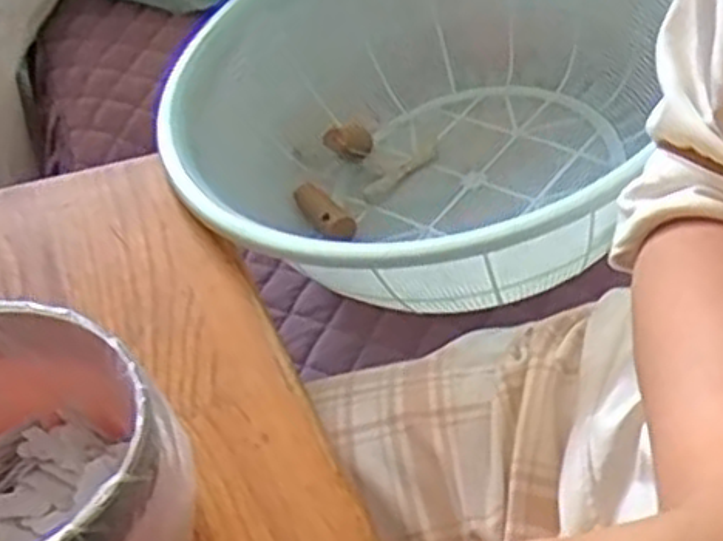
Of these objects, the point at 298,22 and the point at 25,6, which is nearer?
the point at 298,22

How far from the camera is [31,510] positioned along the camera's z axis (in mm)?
379

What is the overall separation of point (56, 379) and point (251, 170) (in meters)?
0.272

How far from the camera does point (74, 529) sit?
0.989 ft

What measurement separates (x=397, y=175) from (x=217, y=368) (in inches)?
9.29

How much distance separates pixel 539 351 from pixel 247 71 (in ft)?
0.960

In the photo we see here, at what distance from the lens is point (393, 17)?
67.7 centimetres

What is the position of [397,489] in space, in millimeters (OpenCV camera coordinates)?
(17, 100, 426)

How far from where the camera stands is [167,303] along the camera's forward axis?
479mm

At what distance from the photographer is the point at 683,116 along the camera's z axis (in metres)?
0.315

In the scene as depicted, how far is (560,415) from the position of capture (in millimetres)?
433

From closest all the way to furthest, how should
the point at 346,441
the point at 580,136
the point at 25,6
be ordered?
the point at 346,441 < the point at 580,136 < the point at 25,6

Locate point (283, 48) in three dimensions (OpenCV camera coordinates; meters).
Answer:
(-0.048, -0.144, 0.647)

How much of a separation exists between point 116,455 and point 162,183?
201mm

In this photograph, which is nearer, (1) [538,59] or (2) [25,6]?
(1) [538,59]

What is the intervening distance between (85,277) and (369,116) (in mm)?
264

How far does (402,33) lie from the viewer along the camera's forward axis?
68.0cm

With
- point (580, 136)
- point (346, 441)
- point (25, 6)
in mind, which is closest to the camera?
point (346, 441)

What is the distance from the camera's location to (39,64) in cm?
84.0

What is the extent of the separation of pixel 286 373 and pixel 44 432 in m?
0.105

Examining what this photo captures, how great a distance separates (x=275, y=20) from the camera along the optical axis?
64.3 centimetres

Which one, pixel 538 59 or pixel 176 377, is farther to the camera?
pixel 538 59

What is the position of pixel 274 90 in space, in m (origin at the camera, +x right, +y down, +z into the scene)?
(-0.055, -0.117, 0.646)
